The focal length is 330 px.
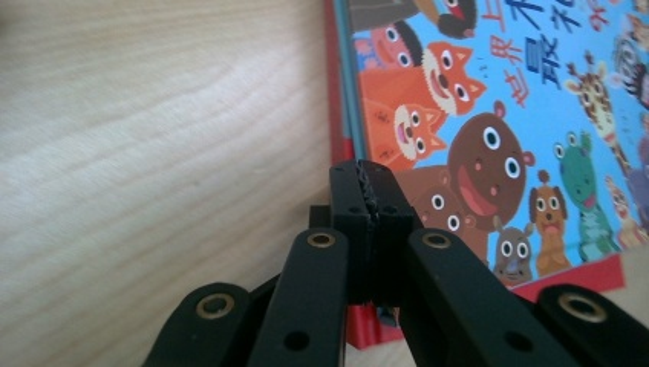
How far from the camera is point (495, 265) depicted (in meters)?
0.142

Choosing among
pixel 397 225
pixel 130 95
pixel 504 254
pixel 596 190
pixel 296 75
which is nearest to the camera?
pixel 397 225

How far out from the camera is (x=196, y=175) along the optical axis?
10.3 cm

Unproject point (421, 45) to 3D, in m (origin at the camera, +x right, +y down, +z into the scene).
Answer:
(0.040, -0.058, 0.138)

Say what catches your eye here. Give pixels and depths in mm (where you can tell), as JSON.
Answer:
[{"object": "animal book", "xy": [521, 115], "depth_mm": 170}, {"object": "red book", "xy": [570, 279]}]

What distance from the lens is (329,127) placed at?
126 mm

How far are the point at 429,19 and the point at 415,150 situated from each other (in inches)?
2.48

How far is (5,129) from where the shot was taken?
8.4 cm

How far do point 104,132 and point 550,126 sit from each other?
20.6 centimetres

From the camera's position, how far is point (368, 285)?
0.082m

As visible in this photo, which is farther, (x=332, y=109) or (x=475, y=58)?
(x=475, y=58)

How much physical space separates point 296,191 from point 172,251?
4.3 cm

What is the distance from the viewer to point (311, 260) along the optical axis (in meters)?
0.067

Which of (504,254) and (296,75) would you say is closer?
(296,75)

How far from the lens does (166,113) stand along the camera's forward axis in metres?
0.102

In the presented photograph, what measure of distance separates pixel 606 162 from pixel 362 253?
0.679 feet

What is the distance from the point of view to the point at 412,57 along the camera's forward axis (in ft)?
0.437

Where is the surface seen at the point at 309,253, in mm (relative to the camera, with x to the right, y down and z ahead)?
(-3, 14, 69)
